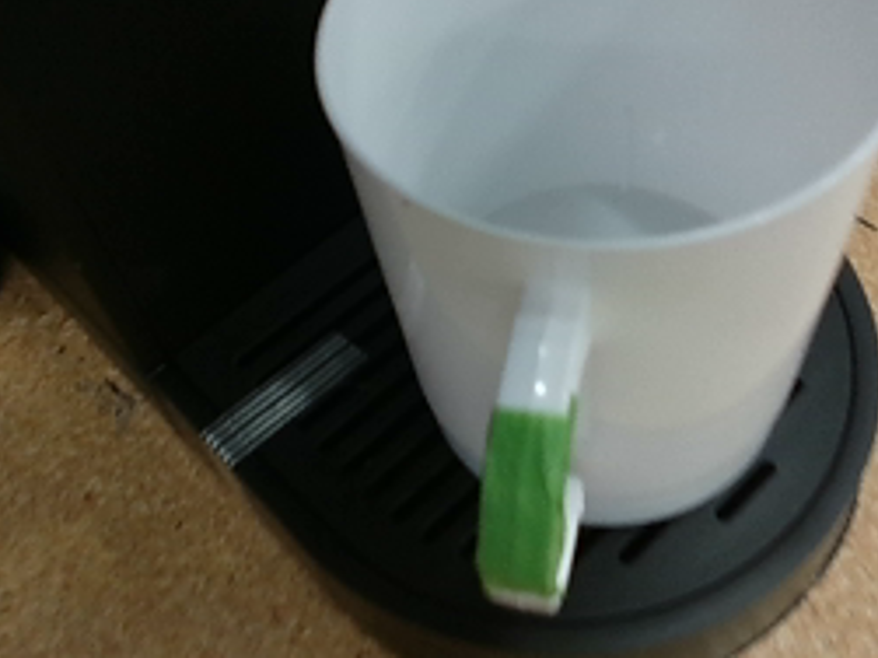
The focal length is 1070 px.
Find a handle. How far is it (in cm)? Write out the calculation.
Position in the image: (533, 502)
Endpoints: (522, 606), (551, 282)
Span in pixels = sqrt((551 - 522)^2 + (606 - 282)^2) = 325 px
True span: about 3.5 cm
Depth = focal length * true span / span in pixels = 1070 * 3.5 / 325 = 11.5 cm
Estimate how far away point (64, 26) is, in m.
0.154
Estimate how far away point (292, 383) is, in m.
0.201
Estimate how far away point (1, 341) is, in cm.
25.0
